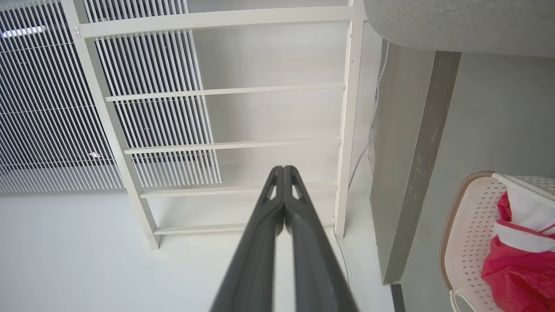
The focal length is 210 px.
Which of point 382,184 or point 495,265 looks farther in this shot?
point 382,184

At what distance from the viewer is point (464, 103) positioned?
54.3 centimetres

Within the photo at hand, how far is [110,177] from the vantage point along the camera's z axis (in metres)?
1.069

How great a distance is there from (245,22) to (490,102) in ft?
2.215

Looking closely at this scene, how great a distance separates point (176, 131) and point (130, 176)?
0.258m

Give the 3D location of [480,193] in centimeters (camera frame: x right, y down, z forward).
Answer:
(40.0, 7.9, 40.2)

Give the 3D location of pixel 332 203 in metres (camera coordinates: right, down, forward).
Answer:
(0.264, 0.235, 1.017)

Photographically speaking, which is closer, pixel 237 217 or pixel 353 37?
pixel 353 37

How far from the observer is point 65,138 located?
37.66 inches

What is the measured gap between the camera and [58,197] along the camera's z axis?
107.9 cm

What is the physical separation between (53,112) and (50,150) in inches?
8.41

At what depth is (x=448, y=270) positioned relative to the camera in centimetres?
45.4

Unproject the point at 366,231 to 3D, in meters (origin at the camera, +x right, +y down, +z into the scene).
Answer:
(0.416, 0.361, 0.983)

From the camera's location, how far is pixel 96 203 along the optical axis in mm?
1068

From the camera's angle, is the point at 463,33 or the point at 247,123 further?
the point at 247,123

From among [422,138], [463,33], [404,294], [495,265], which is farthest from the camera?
[404,294]

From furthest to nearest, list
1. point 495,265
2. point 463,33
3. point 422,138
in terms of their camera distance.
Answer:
point 422,138 → point 495,265 → point 463,33

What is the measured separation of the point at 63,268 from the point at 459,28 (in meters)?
1.568

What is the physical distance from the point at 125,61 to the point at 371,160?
109.5 centimetres

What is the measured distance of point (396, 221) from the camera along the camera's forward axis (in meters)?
0.780

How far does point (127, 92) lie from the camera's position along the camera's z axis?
2.515 feet

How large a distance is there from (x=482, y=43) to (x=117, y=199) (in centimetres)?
139.8

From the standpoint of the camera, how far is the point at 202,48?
891 millimetres
